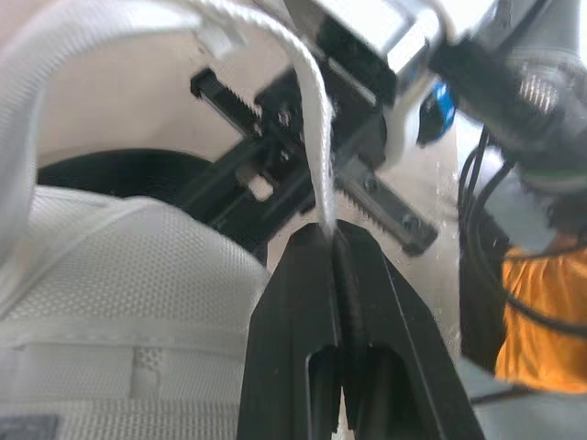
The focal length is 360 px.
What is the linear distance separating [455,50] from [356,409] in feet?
0.270

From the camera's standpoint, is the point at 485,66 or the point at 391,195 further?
the point at 391,195

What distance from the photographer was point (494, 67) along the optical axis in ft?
0.271

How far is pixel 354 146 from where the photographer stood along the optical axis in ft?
0.400

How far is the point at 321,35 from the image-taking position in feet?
0.311

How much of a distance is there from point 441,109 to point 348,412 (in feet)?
0.400

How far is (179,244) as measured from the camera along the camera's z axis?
0.092 m

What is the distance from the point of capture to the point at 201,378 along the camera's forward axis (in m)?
0.079

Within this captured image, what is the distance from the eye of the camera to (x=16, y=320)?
0.070 m

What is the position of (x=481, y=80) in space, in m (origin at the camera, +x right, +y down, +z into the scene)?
(0.044, -0.032, 0.084)

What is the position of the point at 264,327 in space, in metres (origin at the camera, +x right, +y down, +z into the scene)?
(-0.005, 0.019, 0.060)

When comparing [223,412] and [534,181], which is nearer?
[223,412]

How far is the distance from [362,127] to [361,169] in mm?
14

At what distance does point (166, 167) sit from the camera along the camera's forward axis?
172 millimetres

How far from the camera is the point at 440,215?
31.3 cm

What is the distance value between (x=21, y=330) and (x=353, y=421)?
67 millimetres

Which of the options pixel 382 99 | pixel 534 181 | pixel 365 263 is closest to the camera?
pixel 365 263

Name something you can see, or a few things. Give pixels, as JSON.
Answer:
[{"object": "thin white strap", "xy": [312, 118]}]
